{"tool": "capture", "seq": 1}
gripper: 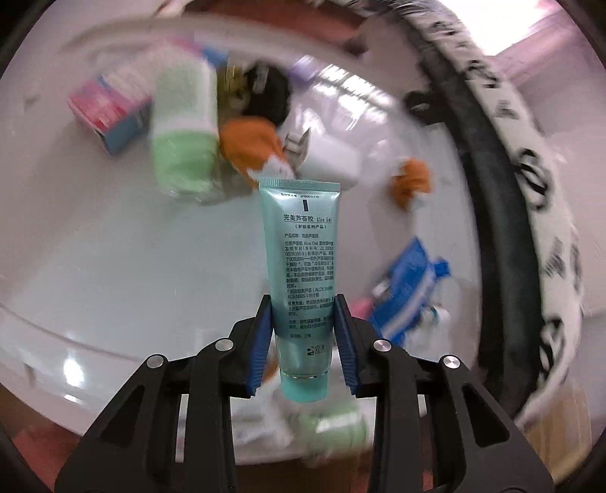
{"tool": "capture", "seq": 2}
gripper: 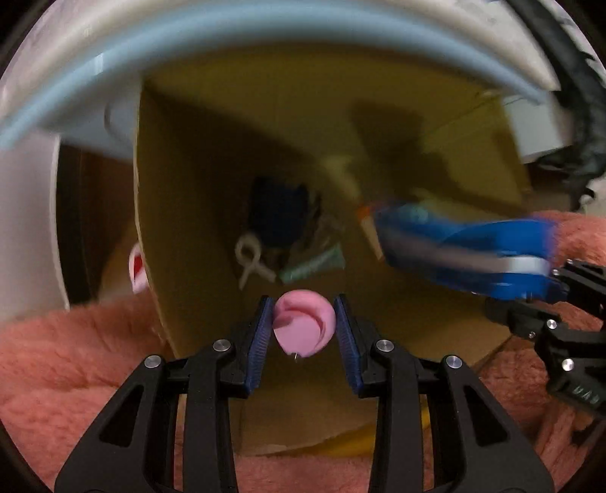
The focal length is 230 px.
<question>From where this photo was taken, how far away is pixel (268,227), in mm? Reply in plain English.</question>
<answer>Looking through the camera, pixel (268,227) is about 369 mm away.</answer>
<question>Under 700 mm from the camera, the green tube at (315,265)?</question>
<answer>yep</answer>
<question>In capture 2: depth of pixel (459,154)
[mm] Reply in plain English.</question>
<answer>Pixel (459,154) sits 256 mm from the camera.</answer>
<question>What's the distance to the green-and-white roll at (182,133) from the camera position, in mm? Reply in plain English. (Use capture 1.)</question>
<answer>The green-and-white roll at (182,133) appears at a camera distance of 111 mm.</answer>
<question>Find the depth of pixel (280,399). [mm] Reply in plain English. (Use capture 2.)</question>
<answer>The estimated depth of pixel (280,399) from the camera is 206 mm.</answer>
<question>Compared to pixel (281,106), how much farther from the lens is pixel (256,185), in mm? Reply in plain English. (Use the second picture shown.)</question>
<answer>Pixel (256,185) is more remote from the camera than pixel (281,106) by 182 mm.</answer>
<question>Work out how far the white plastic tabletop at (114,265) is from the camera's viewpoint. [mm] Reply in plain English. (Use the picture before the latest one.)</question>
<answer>Looking through the camera, the white plastic tabletop at (114,265) is about 119 mm away.</answer>
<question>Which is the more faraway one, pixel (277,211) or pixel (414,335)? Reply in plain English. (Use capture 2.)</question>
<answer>Depth comparison of pixel (277,211) and pixel (414,335): the farther is pixel (277,211).</answer>
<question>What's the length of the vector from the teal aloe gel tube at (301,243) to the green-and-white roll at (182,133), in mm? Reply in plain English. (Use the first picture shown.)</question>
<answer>The segment joining the teal aloe gel tube at (301,243) and the green-and-white roll at (182,133) has a length of 97 mm.</answer>
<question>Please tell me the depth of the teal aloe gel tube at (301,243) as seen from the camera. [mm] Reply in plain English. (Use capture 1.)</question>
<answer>The teal aloe gel tube at (301,243) appears at a camera distance of 95 mm.</answer>
